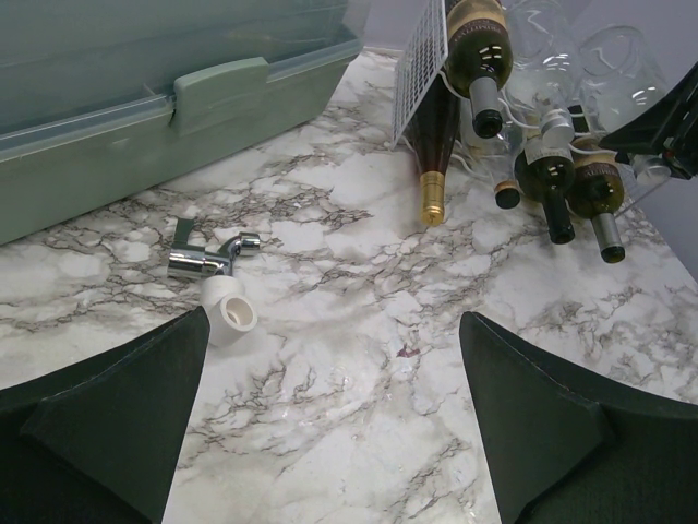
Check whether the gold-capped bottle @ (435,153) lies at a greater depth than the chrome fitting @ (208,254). Yes
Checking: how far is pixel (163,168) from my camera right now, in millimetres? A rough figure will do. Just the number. 402
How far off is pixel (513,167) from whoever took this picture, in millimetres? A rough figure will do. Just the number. 555
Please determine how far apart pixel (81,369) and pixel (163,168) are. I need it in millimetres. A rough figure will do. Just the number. 352
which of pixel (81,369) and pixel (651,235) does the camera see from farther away pixel (651,235)
